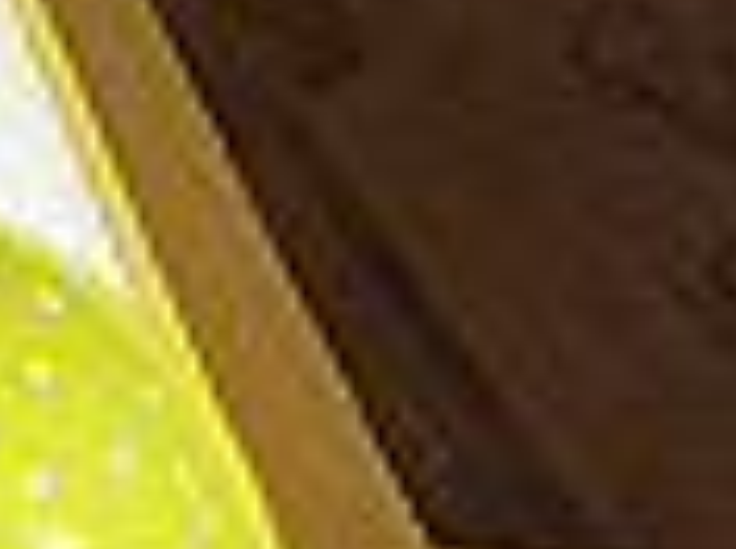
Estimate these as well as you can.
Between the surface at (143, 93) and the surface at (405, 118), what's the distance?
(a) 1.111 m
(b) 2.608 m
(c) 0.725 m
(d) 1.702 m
c

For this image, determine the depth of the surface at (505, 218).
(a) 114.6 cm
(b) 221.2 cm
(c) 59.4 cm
a

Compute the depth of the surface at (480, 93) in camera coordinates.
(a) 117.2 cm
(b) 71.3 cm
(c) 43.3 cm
a

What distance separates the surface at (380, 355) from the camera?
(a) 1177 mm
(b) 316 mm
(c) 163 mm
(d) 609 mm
a

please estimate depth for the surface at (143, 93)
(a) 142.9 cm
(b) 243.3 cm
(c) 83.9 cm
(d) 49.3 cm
d

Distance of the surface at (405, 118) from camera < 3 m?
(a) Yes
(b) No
a

